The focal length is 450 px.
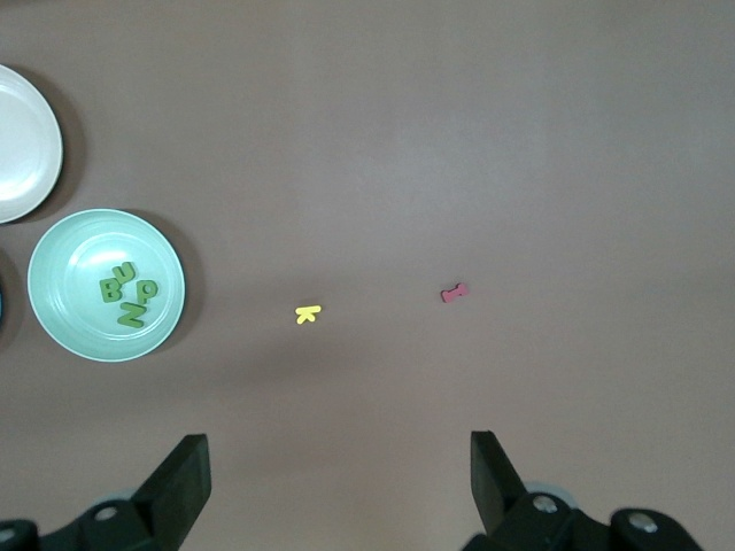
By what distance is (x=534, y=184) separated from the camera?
589 millimetres

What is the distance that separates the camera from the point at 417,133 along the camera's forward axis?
57.7cm

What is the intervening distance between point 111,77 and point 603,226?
26.43 inches

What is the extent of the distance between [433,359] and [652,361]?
31.4 cm

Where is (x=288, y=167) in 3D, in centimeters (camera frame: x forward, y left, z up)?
(57.8, 10.6, 14.4)

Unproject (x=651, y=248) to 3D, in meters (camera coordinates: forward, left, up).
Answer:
(0.605, -0.387, 0.040)

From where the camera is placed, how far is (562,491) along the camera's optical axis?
64.3 cm

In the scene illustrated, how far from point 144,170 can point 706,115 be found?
744mm

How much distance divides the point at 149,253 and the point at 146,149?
13.4 centimetres

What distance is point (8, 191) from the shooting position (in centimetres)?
56.6

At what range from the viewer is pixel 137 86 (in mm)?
560

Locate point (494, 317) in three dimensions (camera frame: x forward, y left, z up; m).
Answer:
(0.612, -0.171, -0.055)

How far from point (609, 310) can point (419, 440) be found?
32.2 centimetres

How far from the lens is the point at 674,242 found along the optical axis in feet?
1.98

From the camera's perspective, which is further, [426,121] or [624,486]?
[624,486]

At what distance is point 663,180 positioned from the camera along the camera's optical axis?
593 mm

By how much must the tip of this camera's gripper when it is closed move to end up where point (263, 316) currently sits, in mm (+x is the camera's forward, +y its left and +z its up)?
(438, 133, 7)

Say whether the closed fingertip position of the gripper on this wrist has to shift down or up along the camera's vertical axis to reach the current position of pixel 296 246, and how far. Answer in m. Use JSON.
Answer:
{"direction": "up", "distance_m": 0.101}

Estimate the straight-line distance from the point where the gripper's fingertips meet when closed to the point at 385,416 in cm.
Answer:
48.2

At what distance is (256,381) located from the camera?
61.3 cm

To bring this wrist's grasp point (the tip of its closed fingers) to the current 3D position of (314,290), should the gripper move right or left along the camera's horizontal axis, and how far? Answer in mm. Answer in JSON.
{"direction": "left", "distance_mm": 64}

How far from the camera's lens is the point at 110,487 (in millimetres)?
627

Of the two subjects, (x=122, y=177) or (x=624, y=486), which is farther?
(x=624, y=486)

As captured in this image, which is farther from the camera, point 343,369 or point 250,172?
point 343,369

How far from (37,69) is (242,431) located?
0.54 meters
